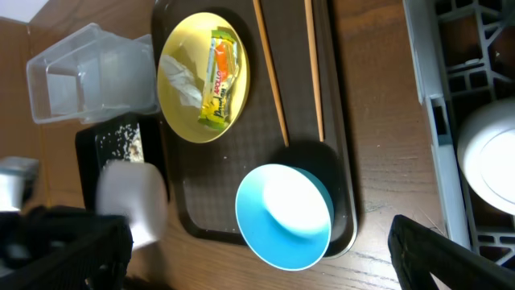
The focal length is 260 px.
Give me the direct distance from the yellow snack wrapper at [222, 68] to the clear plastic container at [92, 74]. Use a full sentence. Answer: The distance from the yellow snack wrapper at [222, 68] to the clear plastic container at [92, 74] is 40.6 cm.
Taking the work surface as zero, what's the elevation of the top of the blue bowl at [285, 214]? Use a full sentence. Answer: The top of the blue bowl at [285, 214] is 4.6 cm above the work surface.
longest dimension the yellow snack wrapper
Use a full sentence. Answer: Along its longest axis, the yellow snack wrapper measures 13.1 cm.
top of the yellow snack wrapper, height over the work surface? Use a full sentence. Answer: Measured up from the work surface, the highest point of the yellow snack wrapper is at 2.1 cm.
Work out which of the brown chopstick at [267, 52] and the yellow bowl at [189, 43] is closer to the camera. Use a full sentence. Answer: In the comparison between the brown chopstick at [267, 52] and the yellow bowl at [189, 43], the closer to the camera is the brown chopstick.
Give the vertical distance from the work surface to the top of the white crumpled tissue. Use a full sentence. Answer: Measured up from the work surface, the highest point of the white crumpled tissue is at 3.0 cm.
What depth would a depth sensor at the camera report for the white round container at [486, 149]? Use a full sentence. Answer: The white round container at [486, 149] lies at roughly 14.1 cm from the camera.
